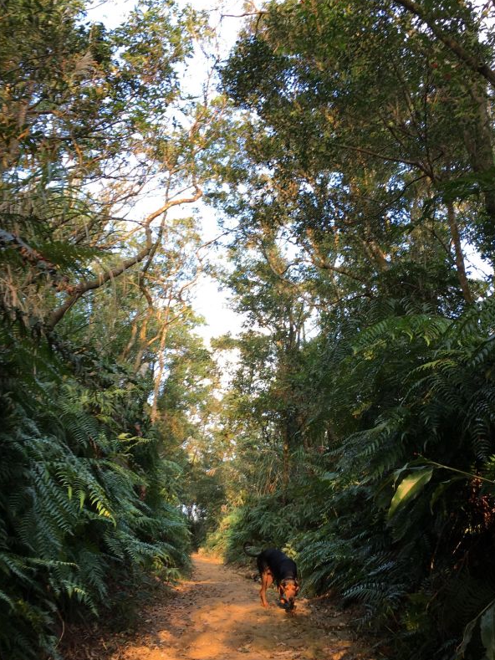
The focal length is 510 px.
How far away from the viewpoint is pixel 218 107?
36.4ft

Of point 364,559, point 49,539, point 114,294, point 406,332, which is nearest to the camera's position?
point 49,539

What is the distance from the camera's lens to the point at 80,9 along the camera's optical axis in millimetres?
6715

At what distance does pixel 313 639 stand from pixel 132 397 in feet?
13.5

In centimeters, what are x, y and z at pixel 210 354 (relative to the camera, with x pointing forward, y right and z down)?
(2236, -162, 109)

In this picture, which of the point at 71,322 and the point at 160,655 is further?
the point at 71,322

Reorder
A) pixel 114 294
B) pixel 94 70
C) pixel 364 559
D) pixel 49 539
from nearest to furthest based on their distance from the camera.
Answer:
pixel 49 539, pixel 364 559, pixel 94 70, pixel 114 294

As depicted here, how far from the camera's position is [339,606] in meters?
5.87

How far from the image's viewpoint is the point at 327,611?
237 inches

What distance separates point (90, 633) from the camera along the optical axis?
4331mm

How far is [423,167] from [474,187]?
328 cm

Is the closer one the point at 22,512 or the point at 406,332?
the point at 22,512

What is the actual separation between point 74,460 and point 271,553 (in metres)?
4.13

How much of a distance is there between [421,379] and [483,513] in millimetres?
1033

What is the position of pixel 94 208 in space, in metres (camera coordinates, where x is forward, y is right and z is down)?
(6.98, -2.04, -1.62)

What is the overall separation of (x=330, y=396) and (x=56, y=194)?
3.53m

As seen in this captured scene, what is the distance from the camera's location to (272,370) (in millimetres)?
17406

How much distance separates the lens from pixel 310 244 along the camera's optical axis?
11.6m

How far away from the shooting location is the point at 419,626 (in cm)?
365

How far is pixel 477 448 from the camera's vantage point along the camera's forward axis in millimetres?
3212

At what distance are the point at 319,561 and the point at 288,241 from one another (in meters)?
7.55

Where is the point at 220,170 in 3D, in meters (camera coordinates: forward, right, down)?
(11.83, -0.61, -3.64)

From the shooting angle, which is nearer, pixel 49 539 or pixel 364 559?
pixel 49 539
